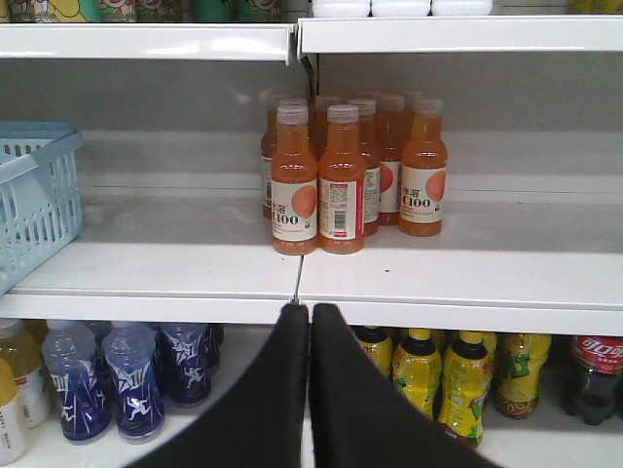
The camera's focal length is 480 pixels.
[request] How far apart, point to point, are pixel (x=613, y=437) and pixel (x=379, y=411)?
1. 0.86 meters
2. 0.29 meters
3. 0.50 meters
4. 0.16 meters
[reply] 1.
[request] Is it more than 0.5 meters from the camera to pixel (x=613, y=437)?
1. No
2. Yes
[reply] 2.
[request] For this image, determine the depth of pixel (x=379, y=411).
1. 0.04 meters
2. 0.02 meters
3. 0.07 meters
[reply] 3.
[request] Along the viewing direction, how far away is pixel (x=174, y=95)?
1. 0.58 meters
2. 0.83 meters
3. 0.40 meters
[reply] 2.
